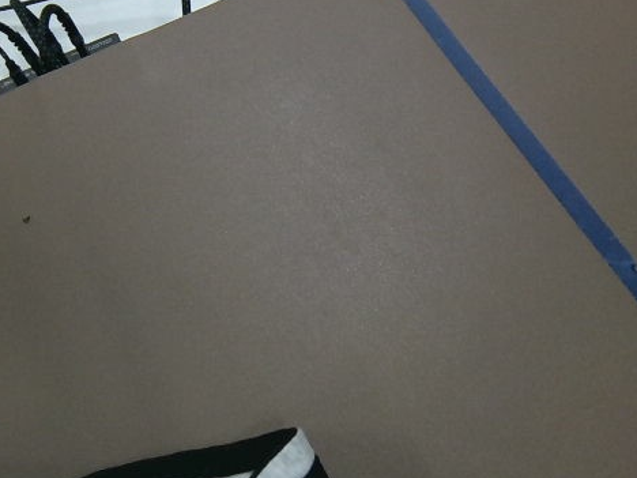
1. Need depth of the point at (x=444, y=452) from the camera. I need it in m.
0.225 m from the camera.
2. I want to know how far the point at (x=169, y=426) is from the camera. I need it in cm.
Somewhere near 23.7 cm.
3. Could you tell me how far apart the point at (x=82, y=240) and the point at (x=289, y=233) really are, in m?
0.093 m
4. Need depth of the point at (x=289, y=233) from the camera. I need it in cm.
Roughly 27.3 cm.
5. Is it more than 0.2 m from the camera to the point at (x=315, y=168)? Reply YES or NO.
YES
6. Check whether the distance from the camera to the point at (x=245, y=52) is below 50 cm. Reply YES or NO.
YES
